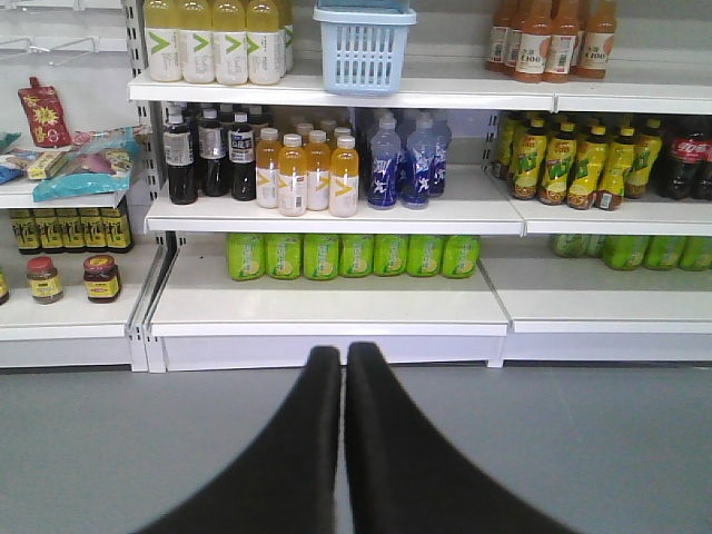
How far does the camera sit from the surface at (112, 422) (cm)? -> Depth: 125.0 cm.
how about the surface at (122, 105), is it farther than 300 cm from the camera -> nope
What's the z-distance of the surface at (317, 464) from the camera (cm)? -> It's 7.3 cm away.
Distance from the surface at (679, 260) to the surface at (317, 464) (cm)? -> The distance is about 187.3 cm.
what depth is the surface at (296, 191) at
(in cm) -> Its depth is about 125.2 cm.
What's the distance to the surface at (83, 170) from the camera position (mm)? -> Approximately 1228 mm.
